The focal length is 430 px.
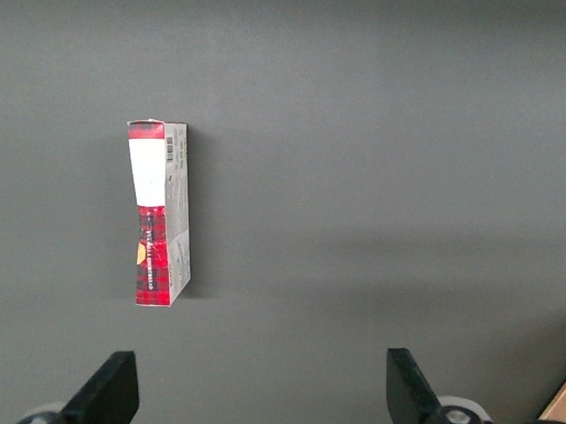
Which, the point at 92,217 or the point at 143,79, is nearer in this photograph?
the point at 143,79

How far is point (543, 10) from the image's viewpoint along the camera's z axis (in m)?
0.504

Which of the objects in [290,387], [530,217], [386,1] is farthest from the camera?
[290,387]

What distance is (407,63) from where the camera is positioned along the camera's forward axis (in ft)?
1.691

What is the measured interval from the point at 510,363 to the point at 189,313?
450 mm

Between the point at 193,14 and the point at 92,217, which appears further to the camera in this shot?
the point at 92,217

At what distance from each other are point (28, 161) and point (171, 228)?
8.74 inches

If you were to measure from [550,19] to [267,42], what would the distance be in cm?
33.8

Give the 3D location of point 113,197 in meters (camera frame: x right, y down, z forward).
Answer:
(-0.217, -0.018, 0.549)

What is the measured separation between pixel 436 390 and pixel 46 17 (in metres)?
0.710

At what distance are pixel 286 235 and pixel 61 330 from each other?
33.5 centimetres

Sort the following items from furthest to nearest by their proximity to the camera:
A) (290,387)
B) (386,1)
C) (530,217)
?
(290,387) → (530,217) → (386,1)

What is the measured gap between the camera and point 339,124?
1.738 ft

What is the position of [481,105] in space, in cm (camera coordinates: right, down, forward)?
(24.5, -13.2, 52.3)

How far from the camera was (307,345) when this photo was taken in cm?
58.3

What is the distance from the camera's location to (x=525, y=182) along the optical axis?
0.540 meters

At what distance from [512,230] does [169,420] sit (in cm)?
53.9

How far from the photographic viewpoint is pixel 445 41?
1.676 feet

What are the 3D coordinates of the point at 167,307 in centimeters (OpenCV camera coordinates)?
(-15.8, 13.1, 58.5)

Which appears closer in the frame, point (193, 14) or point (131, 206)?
point (193, 14)

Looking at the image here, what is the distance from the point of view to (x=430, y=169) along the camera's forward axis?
53.8 centimetres

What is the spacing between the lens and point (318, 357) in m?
0.586

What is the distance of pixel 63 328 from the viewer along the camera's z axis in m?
0.583
